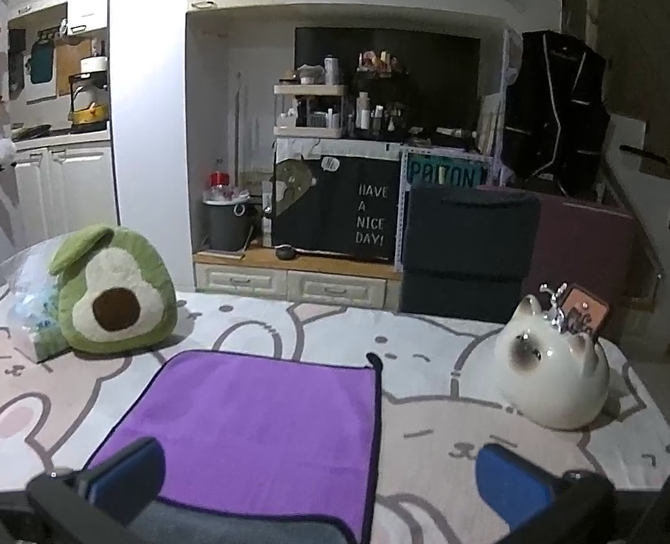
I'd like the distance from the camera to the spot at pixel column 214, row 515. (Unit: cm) 37.9 cm
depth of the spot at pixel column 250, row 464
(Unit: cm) 45.4 cm
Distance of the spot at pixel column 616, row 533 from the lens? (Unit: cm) 7.4 cm
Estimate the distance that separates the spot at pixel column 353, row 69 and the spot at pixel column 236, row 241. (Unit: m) 1.056 m
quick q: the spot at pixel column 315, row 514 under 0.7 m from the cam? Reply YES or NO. YES
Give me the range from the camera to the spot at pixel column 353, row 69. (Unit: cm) 221.8 cm
